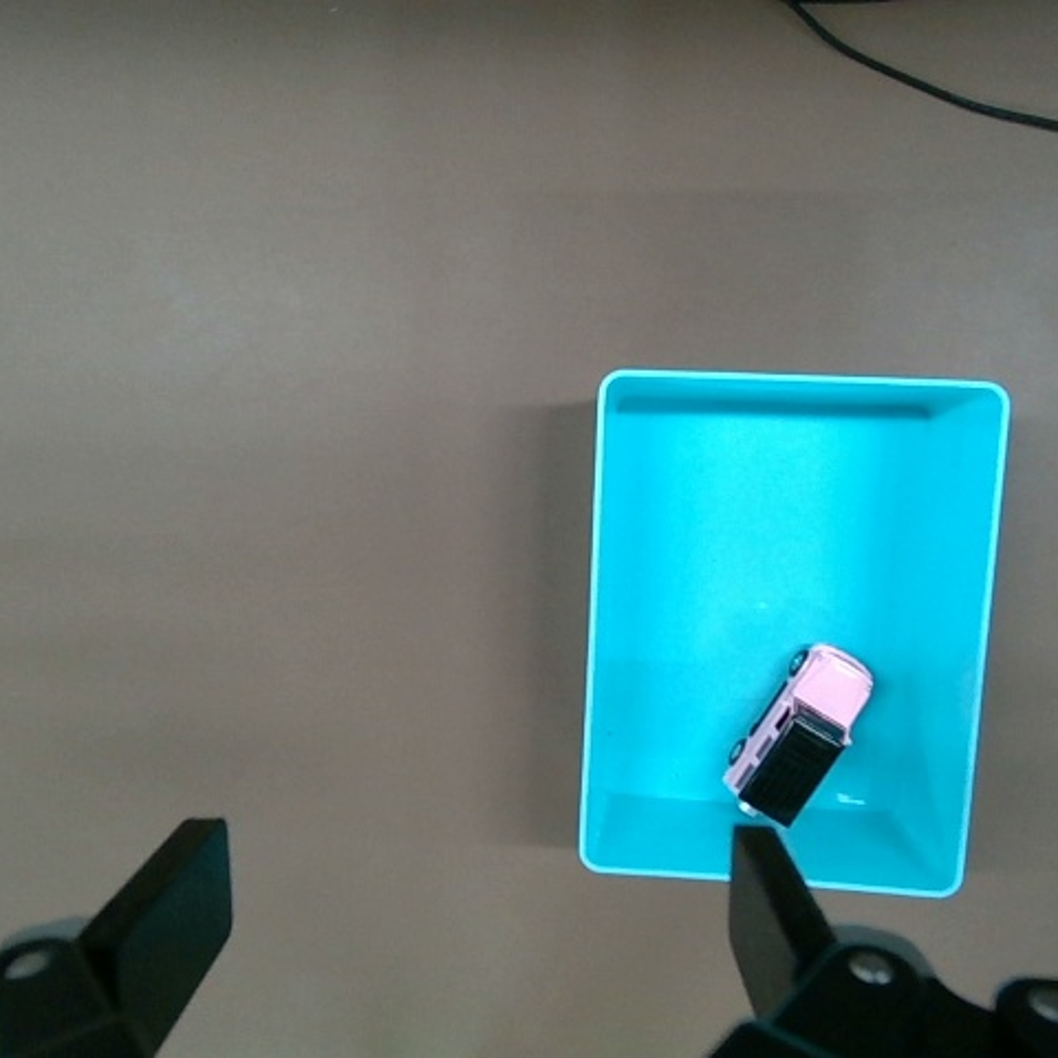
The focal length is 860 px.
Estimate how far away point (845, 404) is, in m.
0.588
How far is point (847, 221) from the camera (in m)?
0.582
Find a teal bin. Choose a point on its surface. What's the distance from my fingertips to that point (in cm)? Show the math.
Where the fingertips would meet: at (489, 843), depth ≈ 16.4 cm
Teal bin: at (776, 512), depth ≈ 60.4 cm
Ahead = object depth - fingertip depth = 60.4 - 16.4 = 44.0 cm
Right of the fingertips ≈ 17.4 cm
Down from the fingertips ≈ -7.4 cm
Total distance = sqrt(ahead^2 + right^2 + down^2) = sqrt(44.0^2 + 17.4^2 + (-7.4)^2) = 47.9 cm
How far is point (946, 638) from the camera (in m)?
0.547
